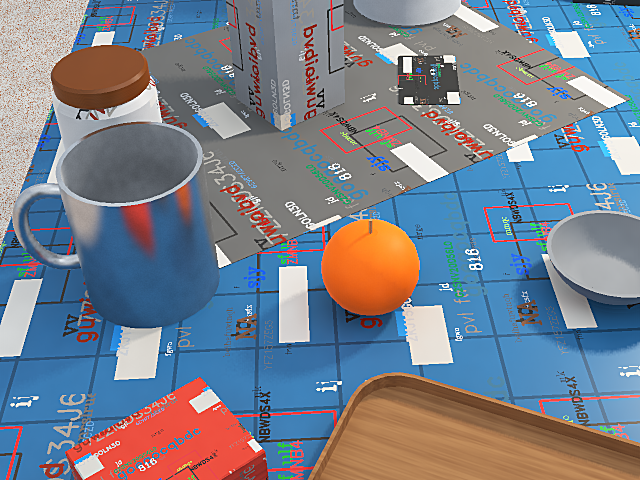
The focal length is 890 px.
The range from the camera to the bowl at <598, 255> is 61.7 centimetres.
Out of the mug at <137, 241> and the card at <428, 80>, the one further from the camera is the card.
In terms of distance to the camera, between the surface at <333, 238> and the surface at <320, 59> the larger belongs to the surface at <320, 59>.
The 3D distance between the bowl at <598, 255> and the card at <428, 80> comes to 26.3 centimetres.
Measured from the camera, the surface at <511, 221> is 65.4 centimetres away.
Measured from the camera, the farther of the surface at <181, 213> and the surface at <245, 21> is the surface at <245, 21>.
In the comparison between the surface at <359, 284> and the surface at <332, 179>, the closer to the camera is the surface at <359, 284>.
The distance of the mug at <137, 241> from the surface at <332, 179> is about 20.9 centimetres.
